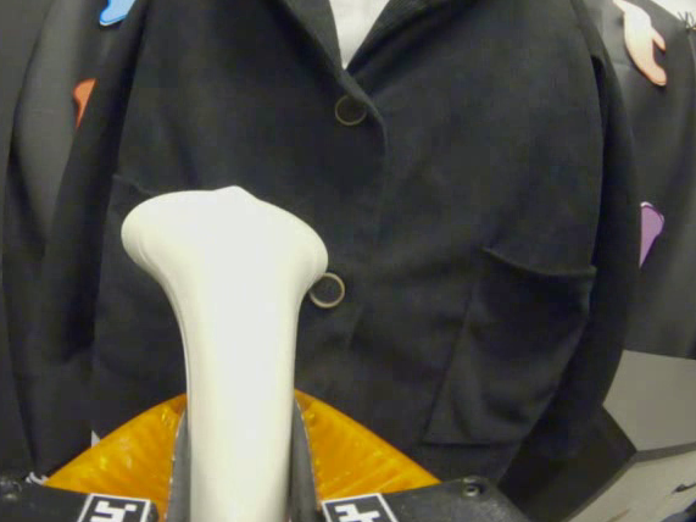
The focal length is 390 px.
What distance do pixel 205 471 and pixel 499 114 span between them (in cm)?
27.0

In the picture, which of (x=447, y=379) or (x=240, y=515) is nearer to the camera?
(x=240, y=515)

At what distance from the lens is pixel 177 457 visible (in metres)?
0.089

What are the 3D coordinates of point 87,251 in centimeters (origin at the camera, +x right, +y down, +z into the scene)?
(-19.1, -0.6, 24.5)

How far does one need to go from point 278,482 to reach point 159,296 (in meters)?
0.182

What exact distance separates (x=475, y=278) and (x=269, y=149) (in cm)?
16.0

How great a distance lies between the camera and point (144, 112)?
0.775 feet

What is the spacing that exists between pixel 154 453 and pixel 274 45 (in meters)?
0.273

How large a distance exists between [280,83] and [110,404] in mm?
290

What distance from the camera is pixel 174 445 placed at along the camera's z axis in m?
0.095

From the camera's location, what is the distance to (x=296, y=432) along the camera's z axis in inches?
4.41

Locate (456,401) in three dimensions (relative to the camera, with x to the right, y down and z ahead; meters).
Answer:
(0.078, 0.106, 0.242)

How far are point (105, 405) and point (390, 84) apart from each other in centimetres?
33.2

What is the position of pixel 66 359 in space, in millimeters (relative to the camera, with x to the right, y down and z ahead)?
(-230, 102, 260)

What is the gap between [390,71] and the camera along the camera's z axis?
0.779 ft

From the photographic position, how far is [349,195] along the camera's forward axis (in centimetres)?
23.9

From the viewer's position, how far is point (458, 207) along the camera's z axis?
237mm

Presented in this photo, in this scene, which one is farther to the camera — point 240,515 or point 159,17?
point 159,17

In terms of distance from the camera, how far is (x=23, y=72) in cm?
53.2

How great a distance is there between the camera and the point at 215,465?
0.095 metres
